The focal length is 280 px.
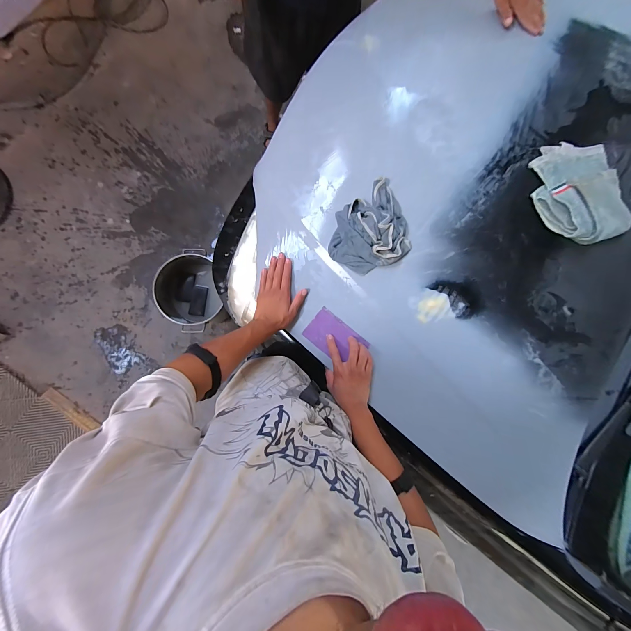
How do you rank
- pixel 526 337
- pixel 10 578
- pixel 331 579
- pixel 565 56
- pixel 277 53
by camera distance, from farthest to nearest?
1. pixel 277 53
2. pixel 565 56
3. pixel 526 337
4. pixel 331 579
5. pixel 10 578

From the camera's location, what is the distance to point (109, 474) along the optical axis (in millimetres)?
197

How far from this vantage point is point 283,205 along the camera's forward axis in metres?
0.687

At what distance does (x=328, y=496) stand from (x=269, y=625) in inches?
5.07

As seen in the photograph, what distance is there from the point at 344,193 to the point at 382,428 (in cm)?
58.3

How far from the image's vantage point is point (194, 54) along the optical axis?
1523 millimetres

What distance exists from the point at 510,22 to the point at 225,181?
4.290ft

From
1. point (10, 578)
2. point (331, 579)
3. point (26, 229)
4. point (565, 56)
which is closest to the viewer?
point (10, 578)

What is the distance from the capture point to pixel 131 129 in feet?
4.879

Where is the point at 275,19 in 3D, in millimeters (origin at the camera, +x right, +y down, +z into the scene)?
(-126, -924, 875)

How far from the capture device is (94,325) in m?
1.429

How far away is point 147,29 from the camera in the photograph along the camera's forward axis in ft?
4.925

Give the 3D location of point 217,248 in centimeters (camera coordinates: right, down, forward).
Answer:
(-34.5, -23.7, 98.9)

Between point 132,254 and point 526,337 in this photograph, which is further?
point 132,254

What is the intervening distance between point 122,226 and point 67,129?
0.576 meters

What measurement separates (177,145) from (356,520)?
1838 millimetres

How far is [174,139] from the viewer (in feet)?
4.952

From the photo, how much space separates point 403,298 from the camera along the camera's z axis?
2.074 feet

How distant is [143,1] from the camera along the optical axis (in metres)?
1.535

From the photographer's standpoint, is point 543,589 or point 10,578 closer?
point 10,578

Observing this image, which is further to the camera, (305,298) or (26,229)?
(26,229)

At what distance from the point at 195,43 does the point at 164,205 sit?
91.4 cm

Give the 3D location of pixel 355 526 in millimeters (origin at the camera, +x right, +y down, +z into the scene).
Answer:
(38, 205, 273)
